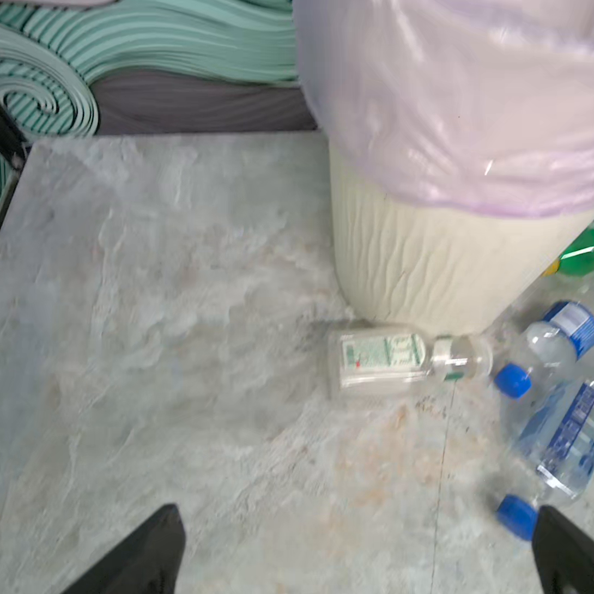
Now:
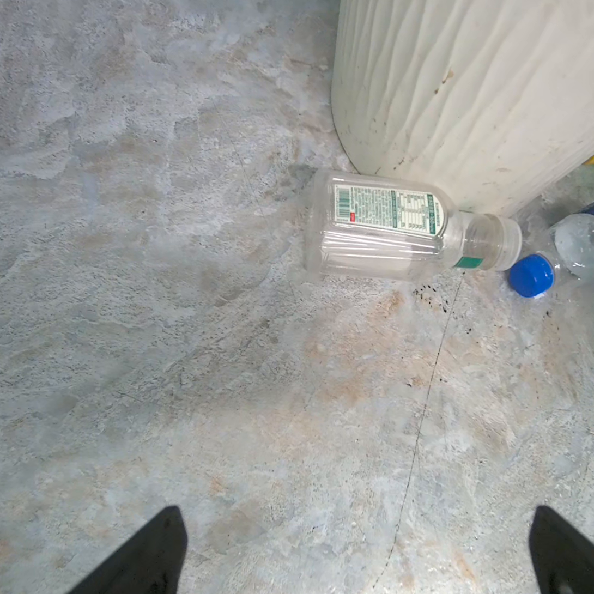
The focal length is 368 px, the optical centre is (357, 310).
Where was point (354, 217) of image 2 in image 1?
[359, 363]
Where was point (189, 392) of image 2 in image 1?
[254, 513]
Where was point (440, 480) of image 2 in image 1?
[460, 566]
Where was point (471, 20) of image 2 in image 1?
[407, 248]
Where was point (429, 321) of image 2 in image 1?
[432, 426]
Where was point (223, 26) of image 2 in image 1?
[256, 233]
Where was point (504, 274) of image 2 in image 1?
[490, 377]
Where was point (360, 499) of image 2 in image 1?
[394, 590]
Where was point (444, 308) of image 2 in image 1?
[443, 414]
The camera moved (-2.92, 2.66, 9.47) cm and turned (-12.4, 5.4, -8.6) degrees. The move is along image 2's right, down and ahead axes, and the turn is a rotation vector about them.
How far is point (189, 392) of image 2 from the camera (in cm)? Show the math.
Same point in image 1: (254, 513)
Lens distortion: small, but non-square pixels can throw off triangulation
Depth ≈ 24.3 cm
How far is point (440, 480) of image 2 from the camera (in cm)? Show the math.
Same point in image 1: (460, 566)
Lens distortion: small, but non-square pixels can throw off triangulation
Depth ≈ 26.5 cm
